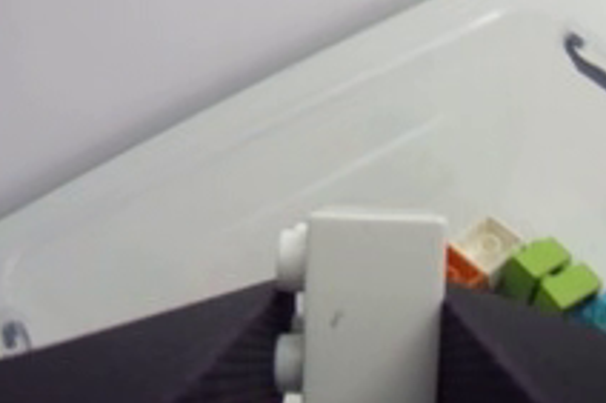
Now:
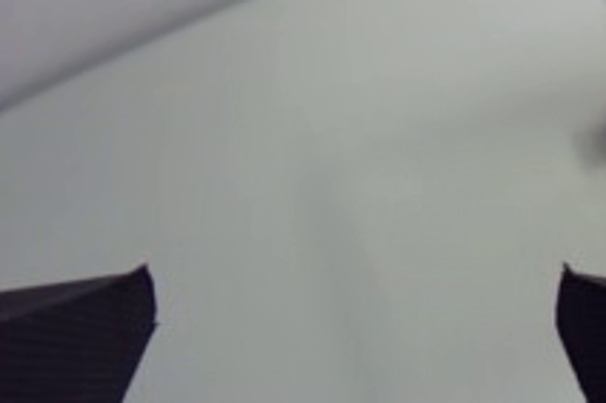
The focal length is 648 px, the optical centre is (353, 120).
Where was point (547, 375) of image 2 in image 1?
out of view
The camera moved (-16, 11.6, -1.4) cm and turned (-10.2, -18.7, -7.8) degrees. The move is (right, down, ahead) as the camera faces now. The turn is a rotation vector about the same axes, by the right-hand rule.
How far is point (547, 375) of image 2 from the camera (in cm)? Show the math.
In image 1: out of view, so can't triangulate
Estimated depth ~ 30.5 cm
